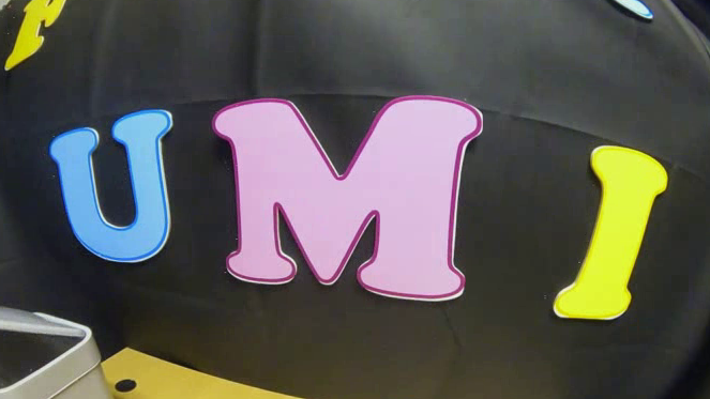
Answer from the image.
Prompt: what is distance of the bin at column 43, row 395 to the camera
Answer in inches. Round it. Format: JSON
Response: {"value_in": 8}

Prompt: Can you tell if the surface at column 256, row 269 is more than 40in away from the camera? Format: JSON
Response: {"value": false}

Prompt: I'm wondering how far the surface at column 334, row 272 is from the bin at column 43, row 395. Answer in inches. Round it. Format: JSON
Response: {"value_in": 17}

Prompt: Based on this photo, what's the distance between the surface at column 272, row 353 and the surface at column 79, row 349 in inches? Round it. Format: JSON
Response: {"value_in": 14}

Prompt: Compare the surface at column 334, row 272 with the surface at column 272, row 353: which one is closer to the camera? Format: JSON
Response: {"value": "surface at column 334, row 272"}

Prompt: the depth at the surface at column 292, row 137 in inches? Round it. Format: JSON
Response: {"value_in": 18}

